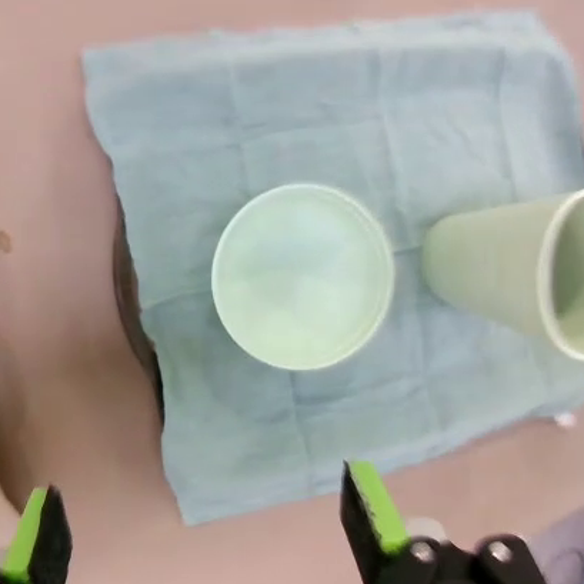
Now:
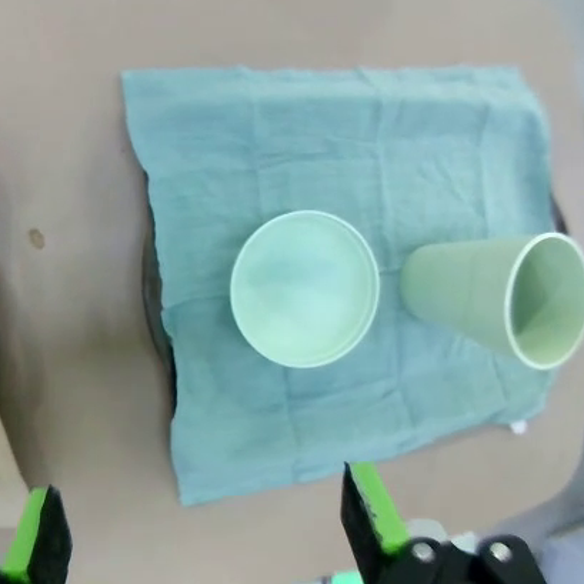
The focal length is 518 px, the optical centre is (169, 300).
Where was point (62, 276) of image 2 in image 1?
[36, 280]
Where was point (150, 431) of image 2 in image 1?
[147, 444]
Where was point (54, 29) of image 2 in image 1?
[10, 15]
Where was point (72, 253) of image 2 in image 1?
[44, 255]
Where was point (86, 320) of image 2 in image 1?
[66, 327]
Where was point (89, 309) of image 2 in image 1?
[68, 314]
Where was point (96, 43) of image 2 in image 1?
[55, 25]
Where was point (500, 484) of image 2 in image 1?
[546, 484]
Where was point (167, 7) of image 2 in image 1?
out of view
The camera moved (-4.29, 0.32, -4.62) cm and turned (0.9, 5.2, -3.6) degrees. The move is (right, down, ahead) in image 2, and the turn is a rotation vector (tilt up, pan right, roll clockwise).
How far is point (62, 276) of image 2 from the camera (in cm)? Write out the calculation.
Same point in image 1: (36, 280)
Lens distortion: small
Without the rotation = (36, 280) rotated by (-0.9, -5.2, 3.6) degrees = (-14, 278)
Shift in x = -14 − 62 = -76 px
Pixels from centre = -14 − 169 = -183 px
Depth = (focal length × move right − pixels from centre × move ahead) ÷ shift = (518 × (-4.29) − (-183) × (-4.62)) ÷ (-76) = (-2222.22 − 845.46) ÷ (-76) = -3067.68 ÷ (-76) = 40.4 cm
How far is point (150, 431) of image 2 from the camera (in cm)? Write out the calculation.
Same point in image 1: (147, 444)
Lens distortion: small
Without the rotation = (147, 444) rotated by (-0.9, -5.2, 3.6) degrees = (90, 451)
Shift in x = 90 − 150 = -60 px
Pixels from centre = 90 − 169 = -79 px
Depth = (focal length × move right − pixels from centre × move ahead) ÷ shift = (518 × (-4.29) − (-79) × (-4.62)) ÷ (-60) = (-2222.22 − 364.98) ÷ (-60) = -2587.2 ÷ (-60) = 43.1 cm
